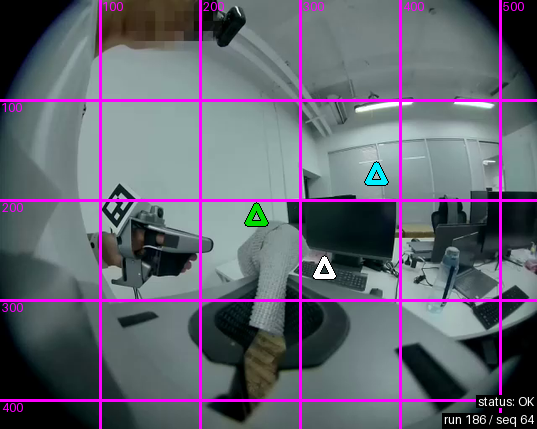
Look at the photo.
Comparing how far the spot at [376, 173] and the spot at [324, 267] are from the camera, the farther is the spot at [376, 173].
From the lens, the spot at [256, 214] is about 130 cm away.
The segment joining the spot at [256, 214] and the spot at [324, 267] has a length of 81 cm.
